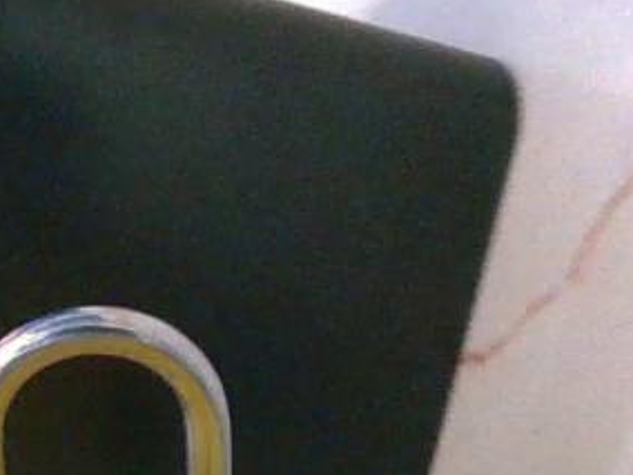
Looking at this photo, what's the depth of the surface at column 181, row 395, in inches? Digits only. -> 3.3
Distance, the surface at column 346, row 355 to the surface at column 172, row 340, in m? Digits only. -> 0.039
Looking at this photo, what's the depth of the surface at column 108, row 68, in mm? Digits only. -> 100
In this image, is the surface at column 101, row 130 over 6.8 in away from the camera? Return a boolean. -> false
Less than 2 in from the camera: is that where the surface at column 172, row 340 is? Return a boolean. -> false
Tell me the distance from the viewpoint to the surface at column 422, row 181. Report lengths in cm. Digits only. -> 11.9
